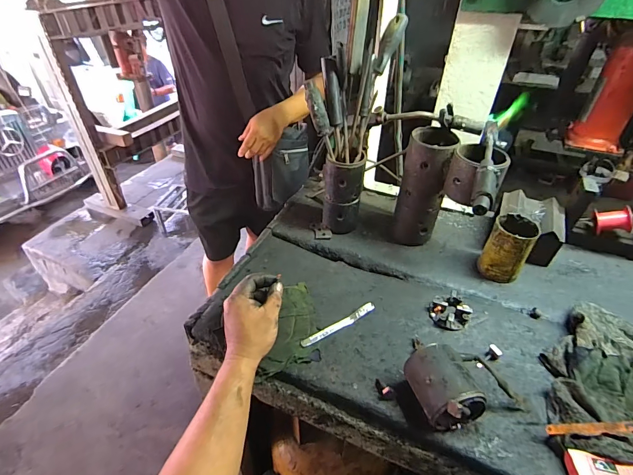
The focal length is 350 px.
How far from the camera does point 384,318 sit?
632 mm

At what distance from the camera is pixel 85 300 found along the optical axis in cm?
199.6

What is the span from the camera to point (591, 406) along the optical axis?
18.76 inches

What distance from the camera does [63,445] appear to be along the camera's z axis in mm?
1177

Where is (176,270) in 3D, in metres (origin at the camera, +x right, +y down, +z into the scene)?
(-0.752, 0.179, 1.883)

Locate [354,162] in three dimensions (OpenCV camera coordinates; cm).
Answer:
(7.8, -15.3, 71.1)

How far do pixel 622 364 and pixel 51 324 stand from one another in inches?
94.67

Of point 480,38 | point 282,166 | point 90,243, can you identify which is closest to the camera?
point 480,38

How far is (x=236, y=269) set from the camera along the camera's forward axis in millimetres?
696

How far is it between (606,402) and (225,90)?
1.008 meters

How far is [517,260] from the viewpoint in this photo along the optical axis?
64.3 centimetres

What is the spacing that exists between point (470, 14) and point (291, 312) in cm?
73.0

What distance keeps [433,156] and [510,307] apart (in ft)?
1.015

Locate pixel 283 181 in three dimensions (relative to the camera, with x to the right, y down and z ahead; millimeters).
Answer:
(-99, -169, 1060)

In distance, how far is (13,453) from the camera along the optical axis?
1.143 metres

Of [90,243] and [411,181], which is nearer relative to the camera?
[411,181]

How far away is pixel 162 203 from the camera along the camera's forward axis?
252.2 cm

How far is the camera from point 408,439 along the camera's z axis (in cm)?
48.7

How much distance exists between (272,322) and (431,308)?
0.295 metres

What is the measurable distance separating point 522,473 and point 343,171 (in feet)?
1.753

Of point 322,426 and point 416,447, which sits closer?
point 416,447

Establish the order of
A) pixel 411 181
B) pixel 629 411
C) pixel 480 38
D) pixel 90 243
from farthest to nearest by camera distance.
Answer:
pixel 90 243 → pixel 480 38 → pixel 411 181 → pixel 629 411

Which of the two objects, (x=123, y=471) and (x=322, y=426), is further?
(x=123, y=471)
